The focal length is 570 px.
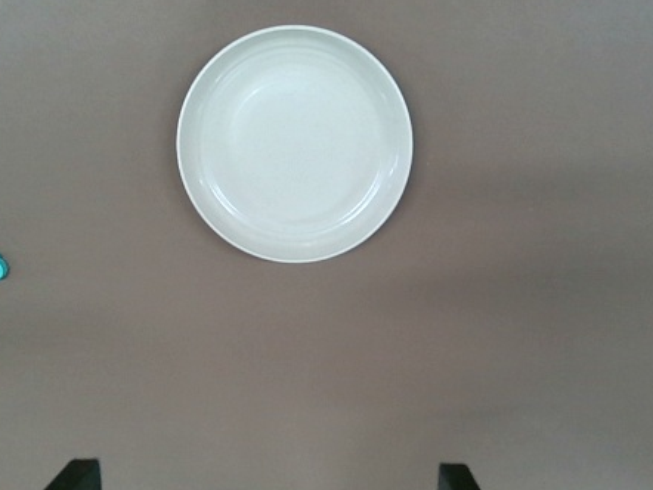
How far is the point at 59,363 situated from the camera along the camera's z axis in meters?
0.558

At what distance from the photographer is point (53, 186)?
19.91 inches

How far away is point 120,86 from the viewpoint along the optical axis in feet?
1.588

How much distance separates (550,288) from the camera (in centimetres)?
56.3

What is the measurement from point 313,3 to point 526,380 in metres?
0.419

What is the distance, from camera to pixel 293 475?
0.613m

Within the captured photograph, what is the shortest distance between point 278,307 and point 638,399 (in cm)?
39.7

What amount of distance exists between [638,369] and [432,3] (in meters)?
0.423

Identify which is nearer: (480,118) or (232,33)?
(232,33)

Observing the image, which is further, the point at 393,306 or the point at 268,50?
the point at 393,306

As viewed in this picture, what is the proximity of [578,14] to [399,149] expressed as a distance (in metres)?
0.186

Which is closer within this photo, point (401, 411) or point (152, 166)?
point (152, 166)

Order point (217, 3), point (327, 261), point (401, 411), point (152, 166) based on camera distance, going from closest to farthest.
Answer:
point (217, 3), point (152, 166), point (327, 261), point (401, 411)

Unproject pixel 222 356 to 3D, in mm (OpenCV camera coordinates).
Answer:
(-104, 112, 565)

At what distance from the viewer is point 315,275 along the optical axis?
545 millimetres

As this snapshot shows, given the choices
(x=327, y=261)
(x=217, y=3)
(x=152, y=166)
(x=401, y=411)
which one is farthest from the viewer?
(x=401, y=411)

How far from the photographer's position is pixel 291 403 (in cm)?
58.6

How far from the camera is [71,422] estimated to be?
1.899ft

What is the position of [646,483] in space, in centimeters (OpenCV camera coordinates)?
(36.2, 27.1, 64.1)

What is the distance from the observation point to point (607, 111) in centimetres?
51.4

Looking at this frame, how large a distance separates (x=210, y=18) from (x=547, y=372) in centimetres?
46.9

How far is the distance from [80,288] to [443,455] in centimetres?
41.5

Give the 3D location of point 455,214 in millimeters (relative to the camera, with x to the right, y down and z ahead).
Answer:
(119, -28, 535)
